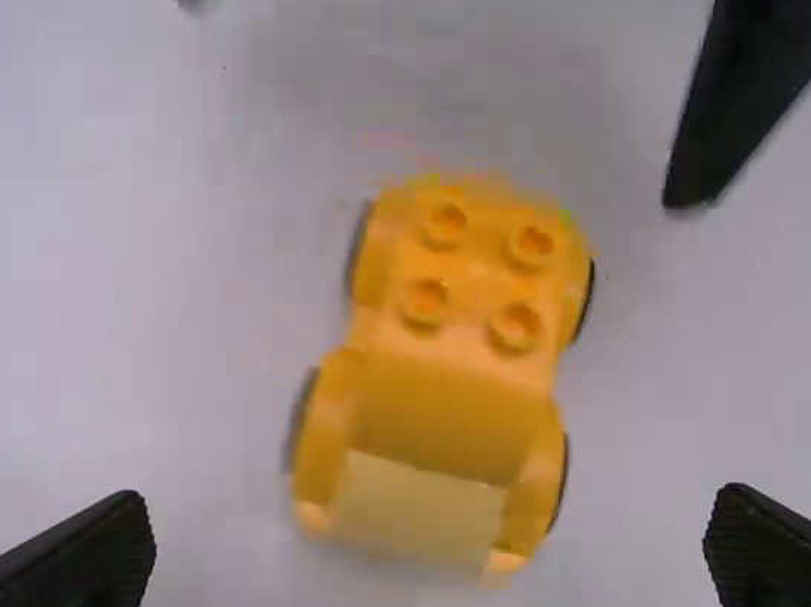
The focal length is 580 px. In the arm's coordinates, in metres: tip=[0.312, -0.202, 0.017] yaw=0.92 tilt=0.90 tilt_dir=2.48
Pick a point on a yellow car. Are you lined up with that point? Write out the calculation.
Yellow car: at (431, 448)
Spot straight below the gripper: (429, 528)
Offset right in the image ≈ 0.000 m
Offset up in the image ≈ 0.013 m
Image right, in the arm's axes = (cos(yaw), sin(yaw)) = (cos(0.92), sin(0.92)) = (0.606, 0.796)
Image up, in the arm's axes = (-sin(yaw), cos(yaw)) = (-0.796, 0.606)
Move = offset right · image right + offset up · image up = 0.000 · (0.606, 0.796) + 0.013 · (-0.796, 0.606) = (-0.010, 0.008) m
Goal = tip + move = (0.312, -0.202) + (-0.010, 0.008) = (0.302, -0.194) m
Length of the move = √((-0.010)² + 0.008²) = 0.013 m
Lined up (within 0.02 m)? 0.013 < 0.02, so yes
